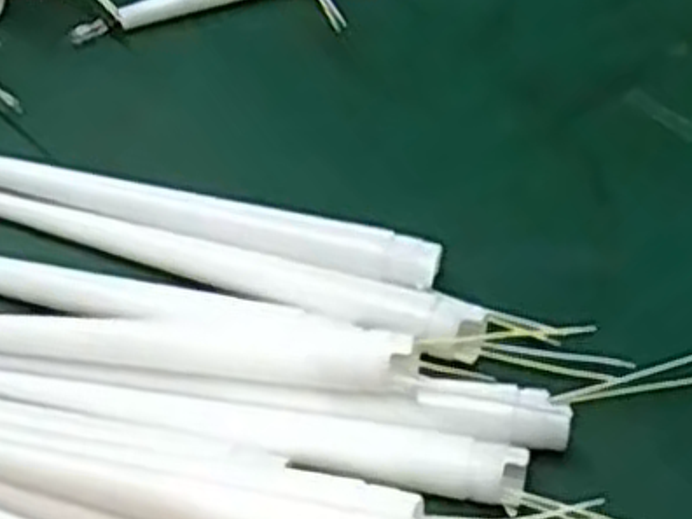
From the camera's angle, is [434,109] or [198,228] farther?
[434,109]

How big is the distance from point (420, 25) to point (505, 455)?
0.392 feet

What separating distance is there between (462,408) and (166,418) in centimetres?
5.5

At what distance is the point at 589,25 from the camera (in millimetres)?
275

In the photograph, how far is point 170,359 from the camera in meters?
0.215

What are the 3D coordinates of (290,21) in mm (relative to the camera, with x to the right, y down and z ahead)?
(-13, -57, 277)

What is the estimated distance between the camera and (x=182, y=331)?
0.716ft

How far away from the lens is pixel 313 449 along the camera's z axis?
20.2 centimetres

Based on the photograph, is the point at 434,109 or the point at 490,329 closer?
the point at 490,329

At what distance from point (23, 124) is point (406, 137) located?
0.293ft

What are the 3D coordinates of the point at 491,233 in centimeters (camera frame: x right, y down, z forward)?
(3.1, -0.5, 24.2)

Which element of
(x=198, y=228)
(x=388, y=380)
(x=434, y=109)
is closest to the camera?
(x=388, y=380)

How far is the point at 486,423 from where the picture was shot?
205mm

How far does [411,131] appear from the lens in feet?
0.860

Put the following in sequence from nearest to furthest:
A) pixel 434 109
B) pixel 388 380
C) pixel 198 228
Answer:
pixel 388 380
pixel 198 228
pixel 434 109

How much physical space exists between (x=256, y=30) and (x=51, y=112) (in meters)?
0.052

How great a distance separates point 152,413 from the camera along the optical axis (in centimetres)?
20.8

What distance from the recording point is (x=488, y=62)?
0.271m

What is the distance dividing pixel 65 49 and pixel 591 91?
124 millimetres

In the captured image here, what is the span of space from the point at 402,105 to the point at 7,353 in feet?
0.345

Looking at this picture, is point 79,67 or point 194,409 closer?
point 194,409

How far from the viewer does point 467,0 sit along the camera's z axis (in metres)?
0.282

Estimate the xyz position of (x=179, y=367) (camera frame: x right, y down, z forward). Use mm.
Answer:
(-32, 21, 214)
